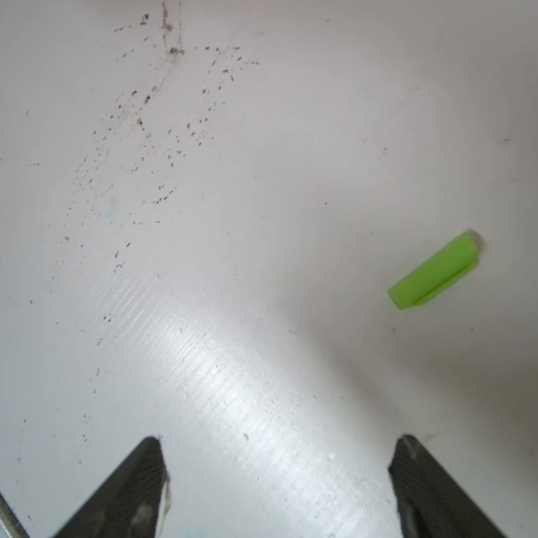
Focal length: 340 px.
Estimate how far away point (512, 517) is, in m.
0.145
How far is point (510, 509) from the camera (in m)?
0.146
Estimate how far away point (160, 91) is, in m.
0.205
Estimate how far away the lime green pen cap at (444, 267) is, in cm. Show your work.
True size ≈ 4.4 cm
Edge pixels: (396, 304), (477, 243)
Size in the image = √((477 - 396)² + (304 - 243)²) = 101 px
Distance = focal length × true size / size in the image = 340 × 4.4 / 101 = 14.8 cm
